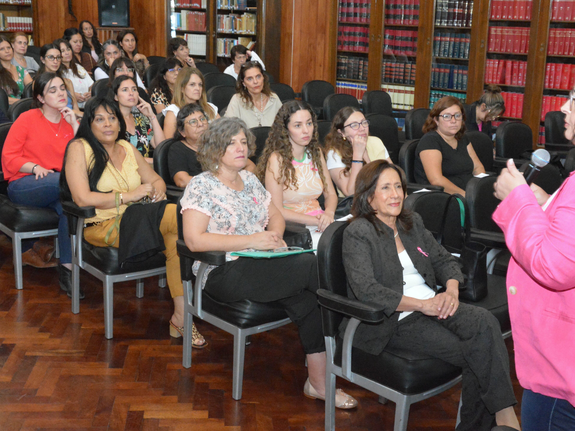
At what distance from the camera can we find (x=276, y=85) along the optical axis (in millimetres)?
6799

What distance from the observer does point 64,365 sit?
9.95 feet

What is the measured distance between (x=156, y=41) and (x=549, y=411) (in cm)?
986

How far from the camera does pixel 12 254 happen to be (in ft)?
14.8

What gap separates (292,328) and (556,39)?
4939 mm

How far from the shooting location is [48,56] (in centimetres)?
598

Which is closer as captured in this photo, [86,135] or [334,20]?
[86,135]

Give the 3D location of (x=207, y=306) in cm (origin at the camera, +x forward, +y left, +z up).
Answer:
(287, 36, -41)

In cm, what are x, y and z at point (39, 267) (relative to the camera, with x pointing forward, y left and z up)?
(429, 163, -35)

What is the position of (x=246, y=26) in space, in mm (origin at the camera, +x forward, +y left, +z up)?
(9123, 587, 2696)

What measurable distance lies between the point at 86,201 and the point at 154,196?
38 centimetres

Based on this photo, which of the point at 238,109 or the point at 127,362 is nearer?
the point at 127,362

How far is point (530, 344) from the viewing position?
1.47m

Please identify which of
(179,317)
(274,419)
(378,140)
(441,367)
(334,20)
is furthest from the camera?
(334,20)

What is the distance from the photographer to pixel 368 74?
8263mm

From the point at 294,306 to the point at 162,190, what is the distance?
4.36 feet

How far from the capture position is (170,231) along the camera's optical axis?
10.8 feet

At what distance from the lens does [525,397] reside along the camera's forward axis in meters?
1.55

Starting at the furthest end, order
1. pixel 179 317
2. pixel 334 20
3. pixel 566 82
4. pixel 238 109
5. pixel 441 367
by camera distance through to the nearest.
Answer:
pixel 334 20, pixel 566 82, pixel 238 109, pixel 179 317, pixel 441 367

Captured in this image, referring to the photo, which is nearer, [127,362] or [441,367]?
[441,367]

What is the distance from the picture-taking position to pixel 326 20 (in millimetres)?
8724

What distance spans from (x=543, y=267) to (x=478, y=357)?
40.9 inches

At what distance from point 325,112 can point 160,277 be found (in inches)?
102
